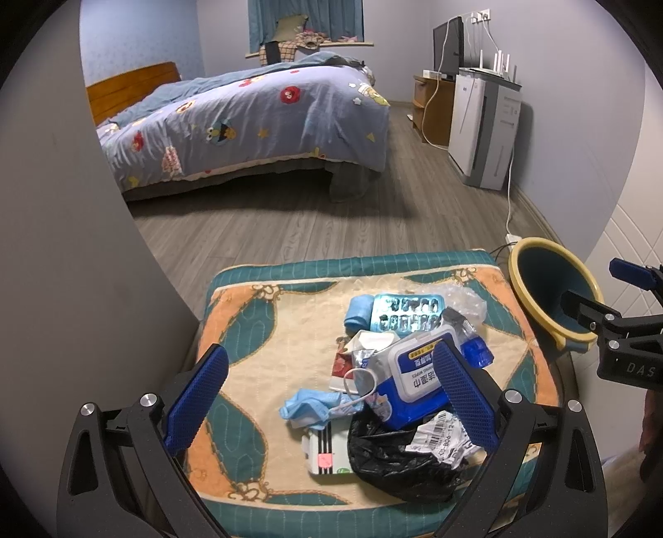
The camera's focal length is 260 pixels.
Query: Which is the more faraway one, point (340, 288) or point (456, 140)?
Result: point (456, 140)
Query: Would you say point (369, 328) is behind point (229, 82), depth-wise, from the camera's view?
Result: no
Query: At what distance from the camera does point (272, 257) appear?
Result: 807 millimetres
